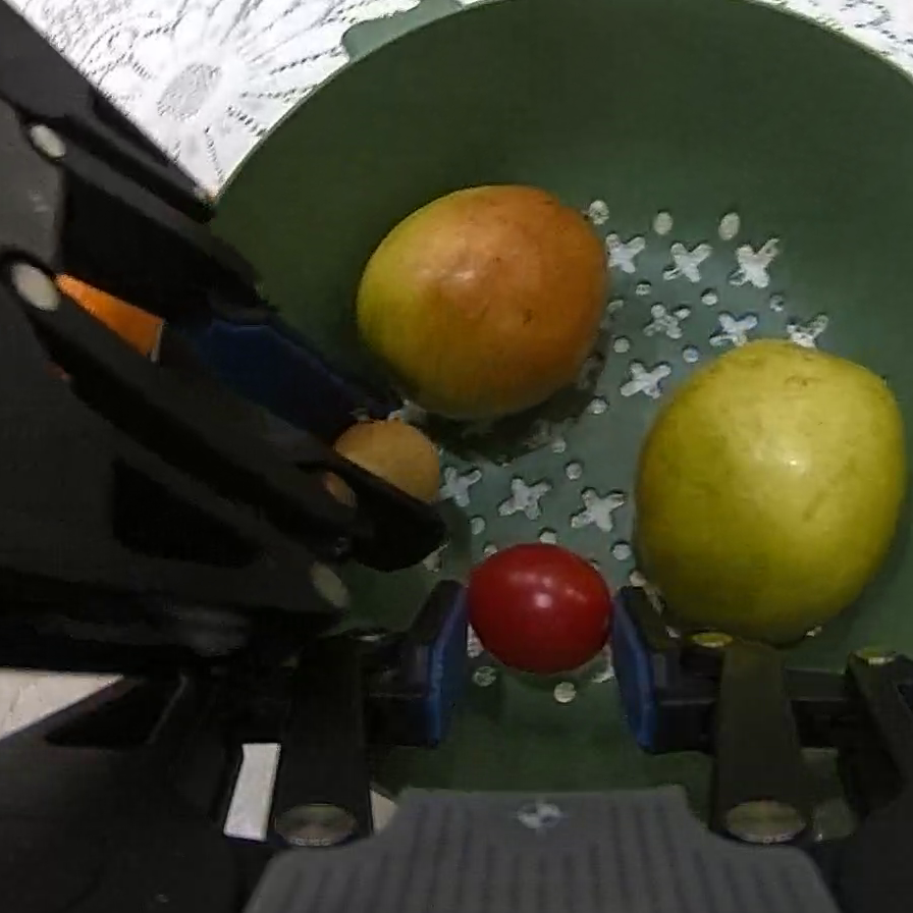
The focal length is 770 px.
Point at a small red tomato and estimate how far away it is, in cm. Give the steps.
Position in the image: (539, 622)
Edge pixels: (539, 542), (539, 675)
Size in the image = 675 − 542 = 133 px
True size ≈ 2.7 cm
Distance from the camera = focal length × true size / size in the image = 770 × 2.7 / 133 = 15.6 cm
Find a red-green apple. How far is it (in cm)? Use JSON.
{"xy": [484, 301], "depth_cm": 17.7}
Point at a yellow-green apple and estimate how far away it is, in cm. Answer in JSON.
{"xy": [768, 486], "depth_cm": 15.1}
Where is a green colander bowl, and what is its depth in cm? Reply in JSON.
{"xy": [757, 74], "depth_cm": 18.3}
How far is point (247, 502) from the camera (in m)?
0.10
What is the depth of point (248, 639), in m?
0.09
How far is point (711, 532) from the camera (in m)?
0.16
